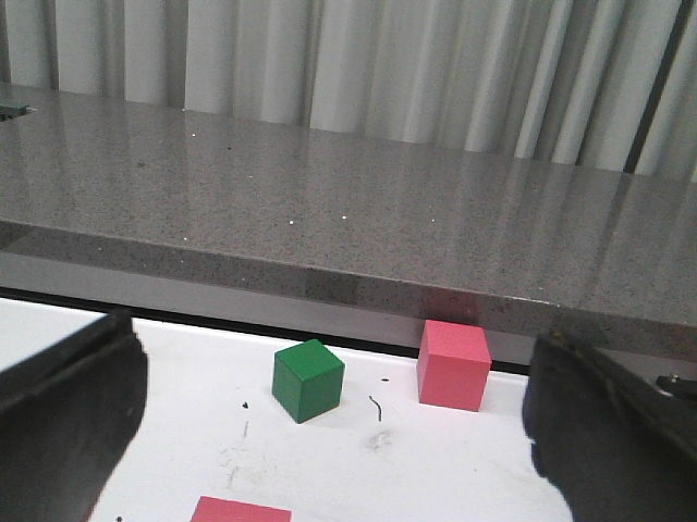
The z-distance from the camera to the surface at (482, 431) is 50.9 cm.
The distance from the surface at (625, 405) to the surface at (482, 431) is 47.3 cm.
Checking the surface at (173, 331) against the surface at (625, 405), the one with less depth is the surface at (625, 405).
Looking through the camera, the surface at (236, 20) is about 110.6 cm away.
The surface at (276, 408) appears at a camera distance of 50.4 cm.
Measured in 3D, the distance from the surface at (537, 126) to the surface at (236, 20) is 65.8 cm.
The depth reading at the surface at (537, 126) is 111.3 cm.
